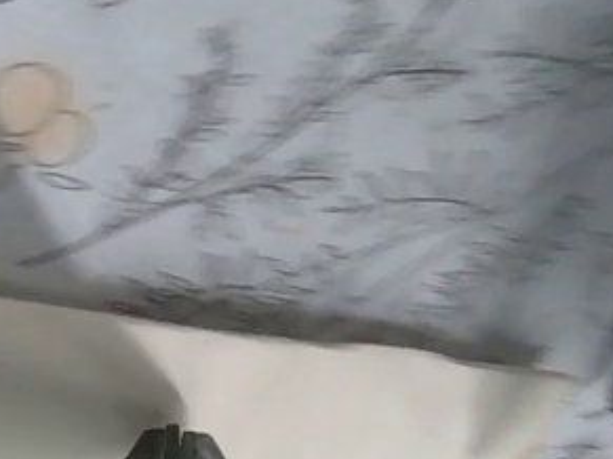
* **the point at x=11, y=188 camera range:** 11.8cm
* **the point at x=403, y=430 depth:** 20.3cm
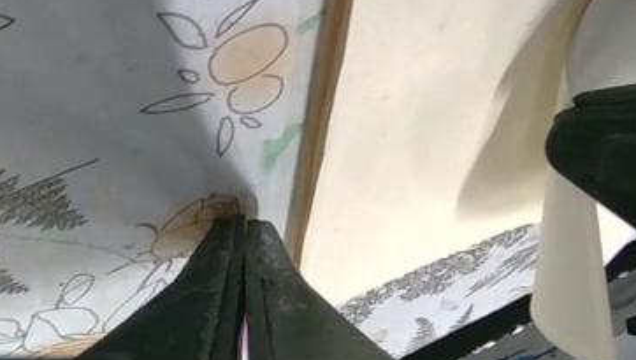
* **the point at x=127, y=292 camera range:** 15.1cm
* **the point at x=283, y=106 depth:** 12.6cm
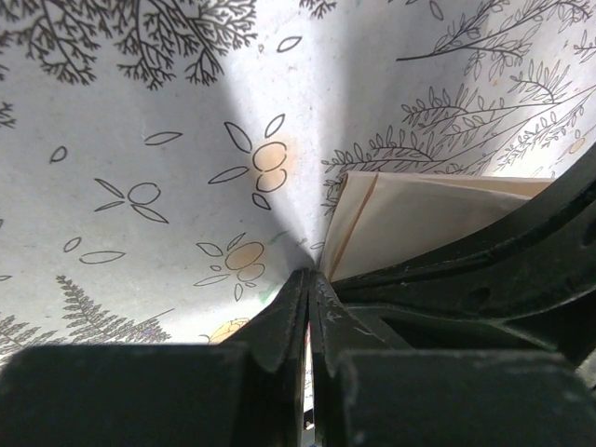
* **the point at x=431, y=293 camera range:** 11.2cm
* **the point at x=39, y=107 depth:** 7.1cm
